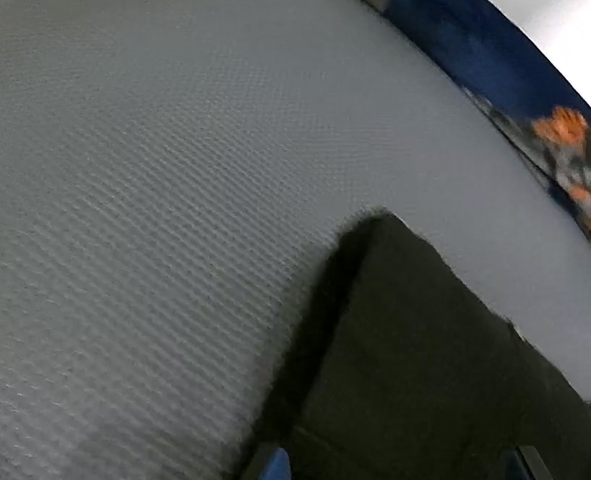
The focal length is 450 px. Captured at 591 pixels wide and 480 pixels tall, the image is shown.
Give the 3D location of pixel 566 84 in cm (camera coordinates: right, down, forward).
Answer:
(33.8, -22.6, 48.5)

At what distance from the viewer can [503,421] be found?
0.651 feet

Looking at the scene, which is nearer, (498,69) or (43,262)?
(43,262)

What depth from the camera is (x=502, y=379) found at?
8.10 inches

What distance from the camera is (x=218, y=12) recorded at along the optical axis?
1.105 feet

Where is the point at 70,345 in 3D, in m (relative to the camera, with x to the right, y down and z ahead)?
(-0.094, 0.037, 0.163)

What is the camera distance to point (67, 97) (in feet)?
0.725

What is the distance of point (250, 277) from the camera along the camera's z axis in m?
0.224

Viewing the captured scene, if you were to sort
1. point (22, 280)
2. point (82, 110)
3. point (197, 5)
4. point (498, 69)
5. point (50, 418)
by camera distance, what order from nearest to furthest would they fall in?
point (50, 418) < point (22, 280) < point (82, 110) < point (197, 5) < point (498, 69)

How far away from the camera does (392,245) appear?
0.203 metres

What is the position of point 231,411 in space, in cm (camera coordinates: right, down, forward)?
(-3.0, 7.3, 18.2)

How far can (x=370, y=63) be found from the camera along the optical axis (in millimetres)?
426

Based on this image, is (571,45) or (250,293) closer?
(250,293)

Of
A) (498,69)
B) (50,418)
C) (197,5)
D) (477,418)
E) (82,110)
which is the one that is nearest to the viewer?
(50,418)

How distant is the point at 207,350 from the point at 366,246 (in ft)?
0.284

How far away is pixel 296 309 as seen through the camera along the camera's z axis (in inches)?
8.96

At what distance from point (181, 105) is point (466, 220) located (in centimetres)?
25.2

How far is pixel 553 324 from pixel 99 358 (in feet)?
1.274

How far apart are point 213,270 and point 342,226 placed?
96 mm

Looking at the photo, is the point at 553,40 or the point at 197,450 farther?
the point at 553,40

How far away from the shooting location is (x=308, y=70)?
1.170 ft

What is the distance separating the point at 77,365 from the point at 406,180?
0.274 metres

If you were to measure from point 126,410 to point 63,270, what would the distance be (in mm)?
66
